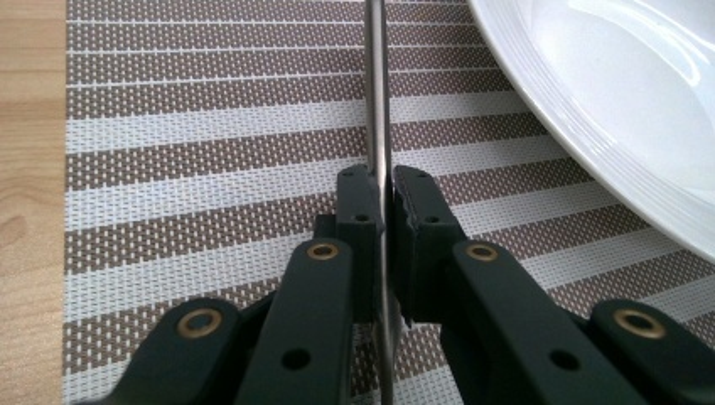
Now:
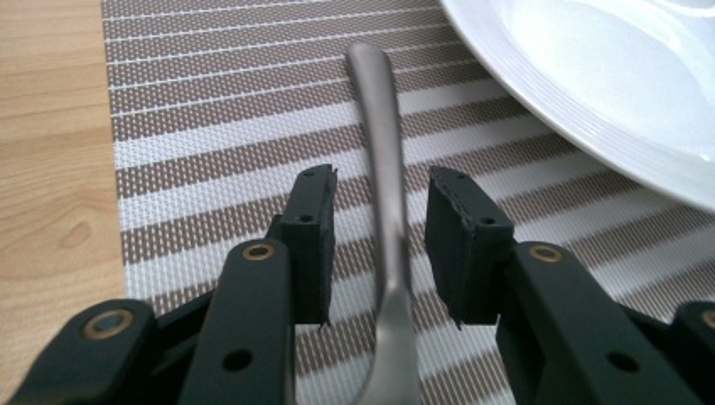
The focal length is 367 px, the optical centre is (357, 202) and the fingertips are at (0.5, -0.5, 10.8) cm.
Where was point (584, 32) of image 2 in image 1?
[608, 53]
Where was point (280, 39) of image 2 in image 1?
[279, 18]
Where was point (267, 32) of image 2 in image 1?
[264, 8]
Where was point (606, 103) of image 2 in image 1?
[623, 132]
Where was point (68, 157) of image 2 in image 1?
[6, 133]
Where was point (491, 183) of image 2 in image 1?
[494, 207]
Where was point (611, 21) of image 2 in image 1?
[634, 45]
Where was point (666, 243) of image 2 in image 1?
[668, 290]
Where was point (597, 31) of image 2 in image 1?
[621, 56]
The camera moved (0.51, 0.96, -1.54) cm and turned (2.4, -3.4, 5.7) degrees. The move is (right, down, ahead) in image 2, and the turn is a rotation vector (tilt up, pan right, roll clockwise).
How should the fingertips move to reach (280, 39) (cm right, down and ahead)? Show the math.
Same point in image 1: (279, 18)
Lens distortion: small
Corrected for the turn = (279, 18) rotated by (-2.4, 3.4, -5.7) degrees = (286, 46)
Disparity in y = 46 - 39 = 7 px, too small to triangulate
Depth by eye: about 15.8 cm
Right of the camera = (x - centre x) * depth / focal length = (280 - 357) * 15.8 / 367 = -3.3 cm
Down from the camera = (y - centre y) * depth / focal length = (39 - 202) * 15.8 / 367 = -7.0 cm
From the fingertips = (right, down, depth) - fingertips = (-3.3, -7.0, 15.8) - (0.5, -0.5, 10.8) = (-3.8, -6.5, 5.0) cm
Between the fingers? no
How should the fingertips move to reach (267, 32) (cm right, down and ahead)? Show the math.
Same point in image 1: (264, 8)
Lens distortion: small
Corrected for the turn = (264, 8) rotated by (-2.4, 3.4, -5.7) degrees = (271, 39)
Disparity in y = 39 - 32 = 7 px, too small to triangulate
Depth by eye: about 15.9 cm
Right of the camera = (x - centre x) * depth / focal length = (267 - 357) * 15.9 / 367 = -3.9 cm
Down from the camera = (y - centre y) * depth / focal length = (32 - 202) * 15.9 / 367 = -7.4 cm
From the fingertips = (right, down, depth) - fingertips = (-3.9, -7.4, 15.9) - (0.5, -0.5, 10.8) = (-4.4, -6.9, 5.1) cm
Between the fingers? no
